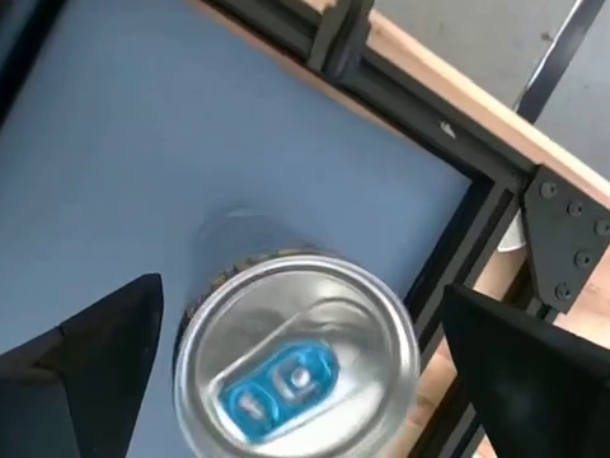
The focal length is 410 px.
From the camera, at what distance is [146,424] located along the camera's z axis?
0.667 ft

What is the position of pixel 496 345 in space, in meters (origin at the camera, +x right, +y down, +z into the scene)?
(0.039, 0.024, 0.087)

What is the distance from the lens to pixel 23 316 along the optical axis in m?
0.184

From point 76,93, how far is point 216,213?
0.083 m

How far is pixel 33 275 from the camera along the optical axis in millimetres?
183

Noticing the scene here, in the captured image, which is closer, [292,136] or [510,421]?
[510,421]

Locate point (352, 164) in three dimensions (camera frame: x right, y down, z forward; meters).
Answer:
(0.023, -0.032, 0.207)

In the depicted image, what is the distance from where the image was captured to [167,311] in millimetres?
196

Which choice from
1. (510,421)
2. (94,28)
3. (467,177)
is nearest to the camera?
(510,421)

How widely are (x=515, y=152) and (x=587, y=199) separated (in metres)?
0.043

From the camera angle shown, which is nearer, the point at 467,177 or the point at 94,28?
the point at 94,28

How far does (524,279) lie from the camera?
21.7 centimetres

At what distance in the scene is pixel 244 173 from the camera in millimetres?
197

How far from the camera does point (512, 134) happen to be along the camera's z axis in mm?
209

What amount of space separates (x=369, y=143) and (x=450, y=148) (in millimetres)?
38

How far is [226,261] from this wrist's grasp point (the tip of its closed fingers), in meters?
0.097

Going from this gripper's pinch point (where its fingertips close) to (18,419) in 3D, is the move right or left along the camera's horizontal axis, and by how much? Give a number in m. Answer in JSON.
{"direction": "left", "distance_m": 0.036}

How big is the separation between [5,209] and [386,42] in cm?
19.0

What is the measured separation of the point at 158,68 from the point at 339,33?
83mm

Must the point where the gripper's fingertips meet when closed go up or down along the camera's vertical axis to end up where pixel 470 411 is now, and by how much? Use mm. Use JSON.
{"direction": "down", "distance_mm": 78}

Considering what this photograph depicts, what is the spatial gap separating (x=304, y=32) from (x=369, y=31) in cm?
2.8

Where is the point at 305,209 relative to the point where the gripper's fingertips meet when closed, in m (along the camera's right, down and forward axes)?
(-0.001, -0.029, 0.094)

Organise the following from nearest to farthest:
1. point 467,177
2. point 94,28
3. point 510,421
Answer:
point 510,421, point 94,28, point 467,177

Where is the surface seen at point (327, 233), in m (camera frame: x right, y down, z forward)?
(0.011, 0.002, 0.208)

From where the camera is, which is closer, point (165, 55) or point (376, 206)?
point (165, 55)

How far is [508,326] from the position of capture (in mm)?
84

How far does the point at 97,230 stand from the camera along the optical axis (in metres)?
0.186
